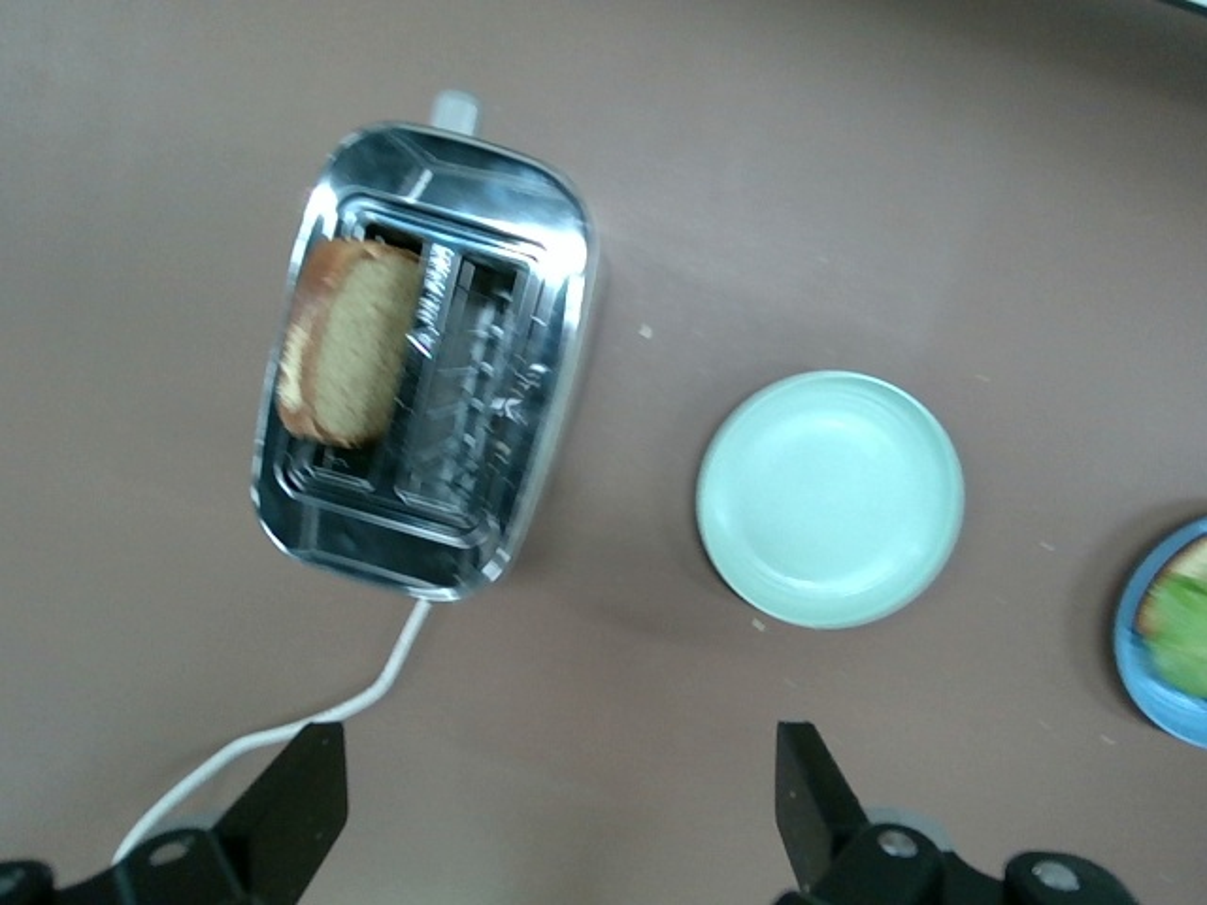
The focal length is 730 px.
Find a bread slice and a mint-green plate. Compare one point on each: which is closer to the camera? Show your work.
Bread slice: at (359, 287), depth ≈ 36.2 cm
Mint-green plate: at (832, 481), depth ≈ 57.5 cm
Compare the depths: 36.2 < 57.5
Closer to the camera: bread slice
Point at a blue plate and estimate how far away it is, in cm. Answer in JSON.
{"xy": [1175, 711], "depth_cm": 59.0}
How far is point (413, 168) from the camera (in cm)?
37.8
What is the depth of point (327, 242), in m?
0.35
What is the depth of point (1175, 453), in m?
0.57
